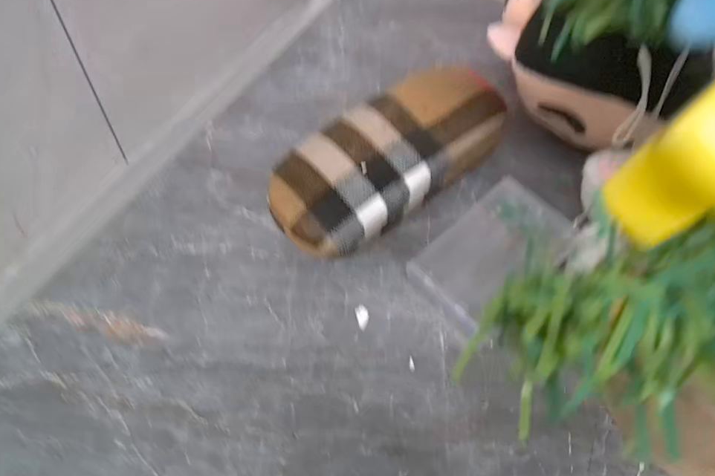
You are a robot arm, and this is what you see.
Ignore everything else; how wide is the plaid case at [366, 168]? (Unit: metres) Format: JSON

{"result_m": 0.064}

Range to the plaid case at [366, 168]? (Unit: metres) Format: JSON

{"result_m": 0.257}

